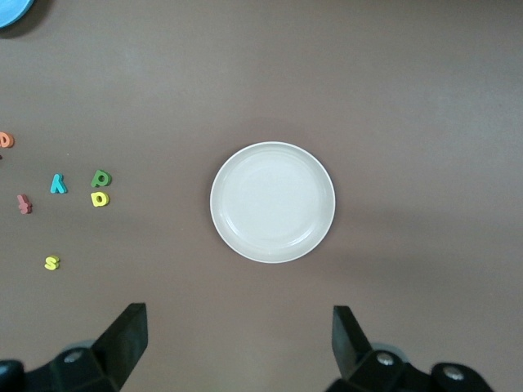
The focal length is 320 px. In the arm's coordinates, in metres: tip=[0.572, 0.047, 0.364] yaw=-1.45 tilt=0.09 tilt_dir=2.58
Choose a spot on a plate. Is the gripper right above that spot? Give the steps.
Plate: at (273, 200)
Going straight down, the gripper lands at: (266, 193)
Offset right in the picture ≈ 0.011 m
Offset up in the picture ≈ -0.012 m
Picture right, in the arm's axes = (cos(yaw), sin(yaw)) = (cos(-1.45), sin(-1.45)) = (0.121, -0.993)
Picture up, in the arm's axes = (-sin(yaw), cos(yaw)) = (0.993, 0.121)
Move = offset right * picture right + offset up * picture up = 0.011 * (0.121, -0.993) + (-0.012) * (0.993, 0.121) = (-0.011, -0.012) m
Target = tip + move = (0.572, 0.047) + (-0.011, -0.012) = (0.561, 0.035) m
Length of the move = sqrt((-0.011)^2 + (-0.012)^2) = 0.016 m
Lined up (within 0.02 m)? 0.016 < 0.02, so yes
